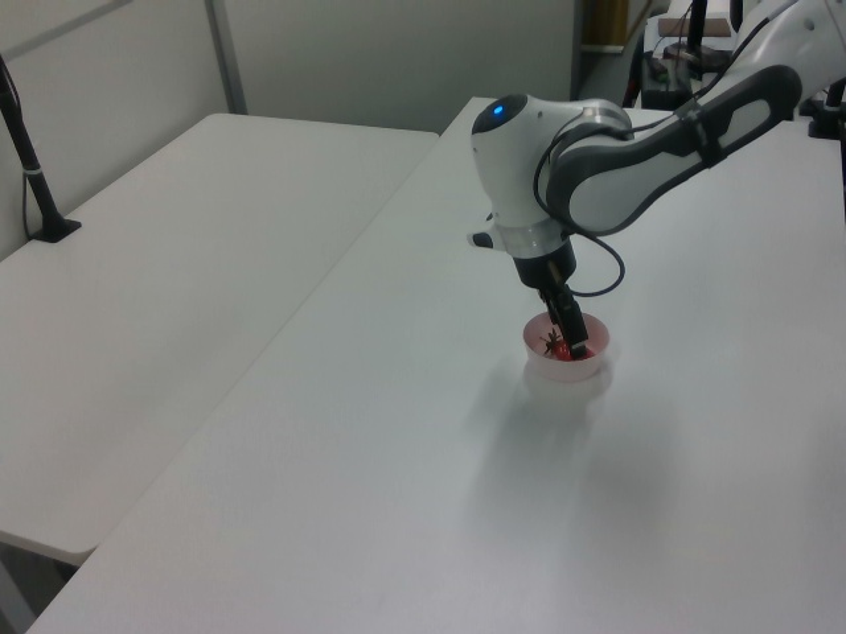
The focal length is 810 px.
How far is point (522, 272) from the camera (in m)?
0.999
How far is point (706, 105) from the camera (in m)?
0.776
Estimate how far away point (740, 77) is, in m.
0.768
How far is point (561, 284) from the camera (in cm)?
99.5
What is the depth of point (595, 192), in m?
0.802
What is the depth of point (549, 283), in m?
0.992
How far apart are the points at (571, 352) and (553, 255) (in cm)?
14.6
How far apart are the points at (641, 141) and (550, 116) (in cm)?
11.9
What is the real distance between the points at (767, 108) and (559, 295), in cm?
33.2
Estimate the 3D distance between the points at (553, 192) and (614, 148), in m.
0.074
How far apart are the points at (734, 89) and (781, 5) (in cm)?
9.7
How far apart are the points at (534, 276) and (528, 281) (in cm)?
1.6
